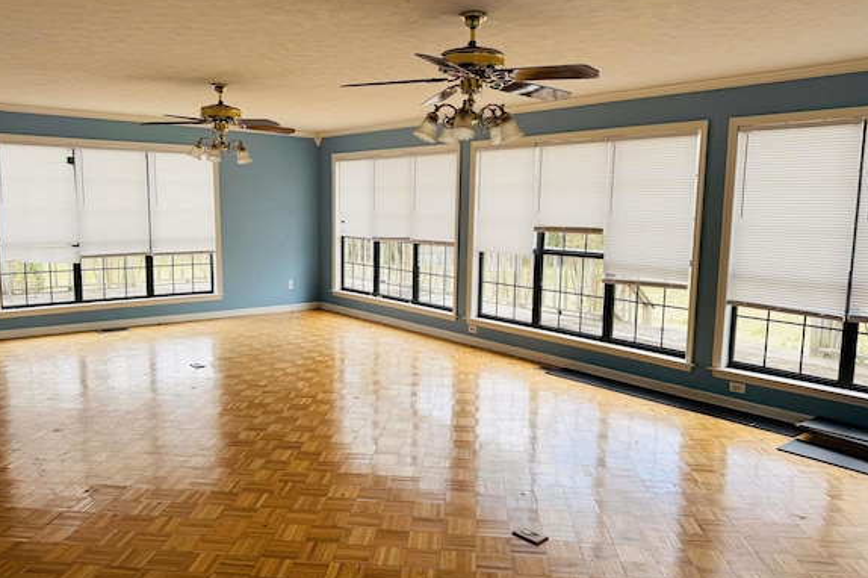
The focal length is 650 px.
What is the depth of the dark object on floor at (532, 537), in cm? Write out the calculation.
Endpoints: (512, 530), (545, 542)
Actual size ≈ 16.3 cm
Apparent size = sqrt((545 - 512)^2 + (542 - 530)^2) = 35 px
Depth = focal length * actual size / apparent size = 650 * 16.3 / 35 = 302.7 cm
